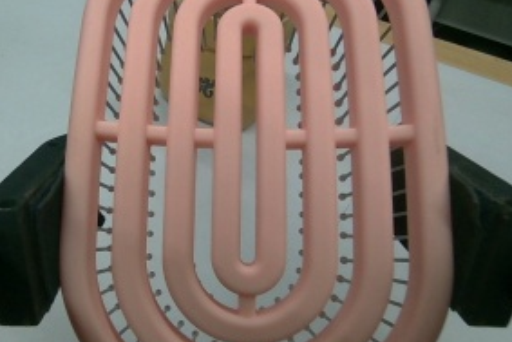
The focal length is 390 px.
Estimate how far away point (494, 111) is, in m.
0.30
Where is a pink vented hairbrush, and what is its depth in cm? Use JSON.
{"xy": [266, 275], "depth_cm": 7.0}
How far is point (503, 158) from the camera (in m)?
0.26
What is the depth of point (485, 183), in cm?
6.9
